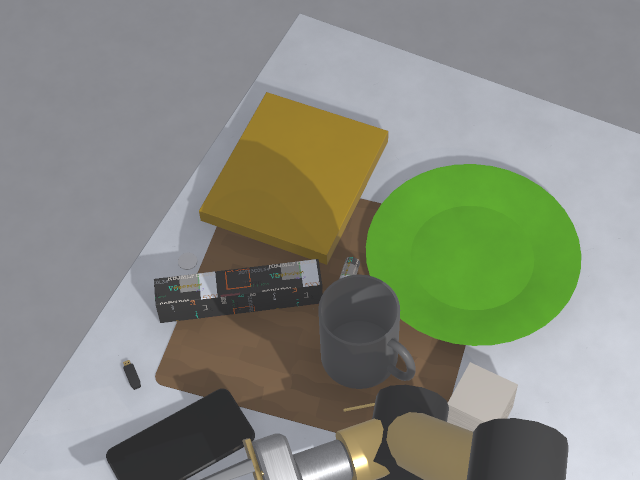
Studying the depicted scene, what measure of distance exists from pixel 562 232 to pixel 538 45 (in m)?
1.119

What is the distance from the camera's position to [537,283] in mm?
1595

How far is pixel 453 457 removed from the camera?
3.803 ft

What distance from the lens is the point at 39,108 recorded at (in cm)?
261.1

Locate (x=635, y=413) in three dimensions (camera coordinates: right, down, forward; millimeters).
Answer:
(362, 199, 1508)

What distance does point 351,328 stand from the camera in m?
1.572

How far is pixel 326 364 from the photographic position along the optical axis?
1.527 metres

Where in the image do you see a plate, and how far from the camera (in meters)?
(474, 254), 1.624 meters

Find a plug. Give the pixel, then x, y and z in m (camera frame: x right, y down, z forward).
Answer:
(131, 375), at (-0.221, 0.159, 1.543)

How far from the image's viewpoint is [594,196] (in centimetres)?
167.2

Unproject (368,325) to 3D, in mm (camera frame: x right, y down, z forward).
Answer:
(58, 102, 1574)

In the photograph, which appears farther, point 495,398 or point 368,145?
point 368,145

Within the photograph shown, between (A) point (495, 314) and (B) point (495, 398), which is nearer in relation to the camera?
(B) point (495, 398)

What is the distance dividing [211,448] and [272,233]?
0.940ft

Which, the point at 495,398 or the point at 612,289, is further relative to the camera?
the point at 612,289

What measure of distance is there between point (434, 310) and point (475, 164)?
21.8 centimetres

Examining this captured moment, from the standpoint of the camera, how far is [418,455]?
4.121ft

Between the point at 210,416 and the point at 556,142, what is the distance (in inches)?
23.02

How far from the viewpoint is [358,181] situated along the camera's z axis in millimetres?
1663
